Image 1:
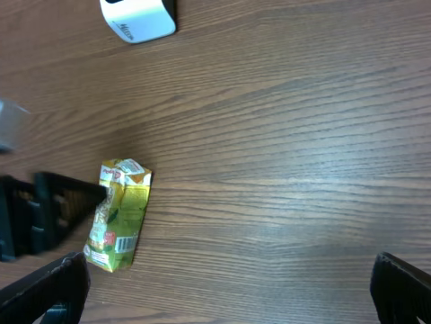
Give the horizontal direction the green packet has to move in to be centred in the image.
right

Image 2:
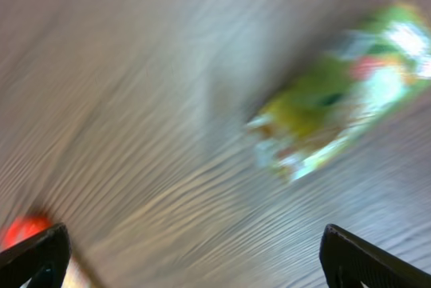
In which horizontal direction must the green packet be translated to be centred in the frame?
left

